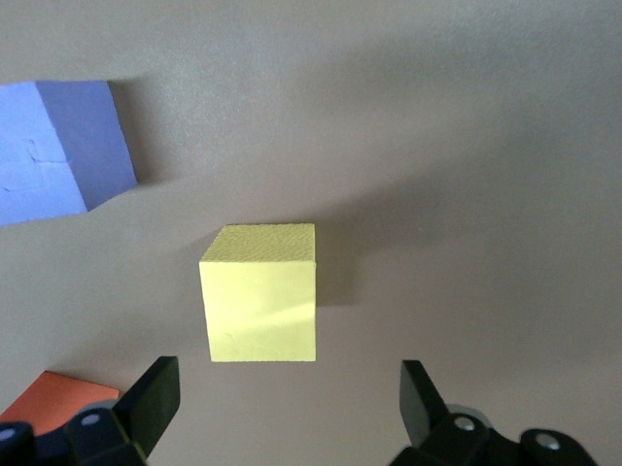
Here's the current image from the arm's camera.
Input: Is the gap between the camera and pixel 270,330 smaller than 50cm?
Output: yep
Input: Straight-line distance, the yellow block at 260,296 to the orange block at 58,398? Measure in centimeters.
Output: 19.8cm
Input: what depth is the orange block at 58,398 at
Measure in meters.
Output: 0.276m
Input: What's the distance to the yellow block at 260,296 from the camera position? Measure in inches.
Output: 7.9in
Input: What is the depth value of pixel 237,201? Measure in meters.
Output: 0.242m
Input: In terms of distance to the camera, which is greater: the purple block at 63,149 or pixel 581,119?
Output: pixel 581,119
